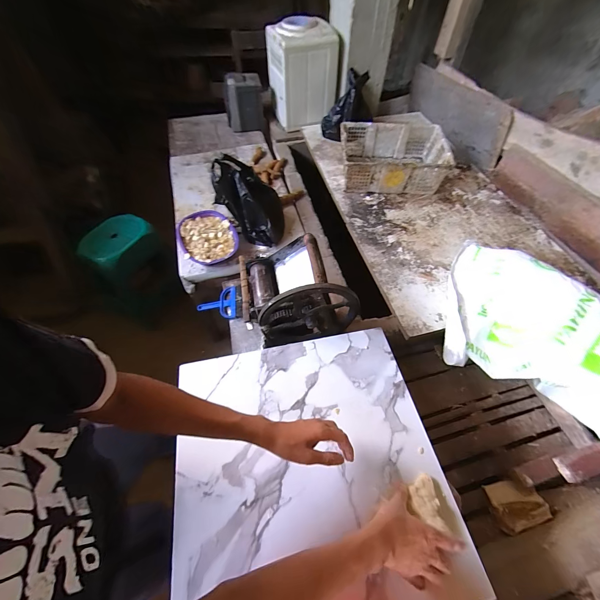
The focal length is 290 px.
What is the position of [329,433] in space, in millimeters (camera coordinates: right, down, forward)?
(47, 216, 462)

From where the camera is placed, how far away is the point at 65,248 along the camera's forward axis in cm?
161.4

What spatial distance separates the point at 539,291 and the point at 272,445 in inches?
34.14

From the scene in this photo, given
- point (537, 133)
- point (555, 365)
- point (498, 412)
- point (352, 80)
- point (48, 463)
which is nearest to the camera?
point (48, 463)

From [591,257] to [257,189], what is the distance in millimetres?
1338

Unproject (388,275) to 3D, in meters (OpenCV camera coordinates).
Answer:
(0.335, -0.094, 1.090)

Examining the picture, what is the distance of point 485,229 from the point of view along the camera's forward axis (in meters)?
1.22

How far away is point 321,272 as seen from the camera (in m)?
0.73

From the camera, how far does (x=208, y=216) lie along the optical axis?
3.976 feet

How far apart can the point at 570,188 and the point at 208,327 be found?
183.2cm

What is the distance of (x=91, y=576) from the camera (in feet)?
0.91

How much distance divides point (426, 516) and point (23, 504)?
0.53 m

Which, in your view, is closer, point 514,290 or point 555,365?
point 555,365

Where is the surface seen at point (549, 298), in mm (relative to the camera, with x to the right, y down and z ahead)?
(702, -3, 806)

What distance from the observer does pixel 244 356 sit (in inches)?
26.66

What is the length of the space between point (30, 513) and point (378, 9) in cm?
207.5

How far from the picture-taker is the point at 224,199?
108.7 centimetres

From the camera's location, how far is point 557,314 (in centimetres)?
77.8

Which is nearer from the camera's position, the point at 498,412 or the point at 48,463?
the point at 48,463

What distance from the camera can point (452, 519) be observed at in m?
0.48

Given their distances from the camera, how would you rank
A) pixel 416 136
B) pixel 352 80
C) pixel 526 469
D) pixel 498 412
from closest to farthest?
pixel 526 469 < pixel 498 412 < pixel 416 136 < pixel 352 80

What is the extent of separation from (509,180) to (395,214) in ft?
1.87

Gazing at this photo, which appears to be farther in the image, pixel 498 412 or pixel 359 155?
pixel 359 155
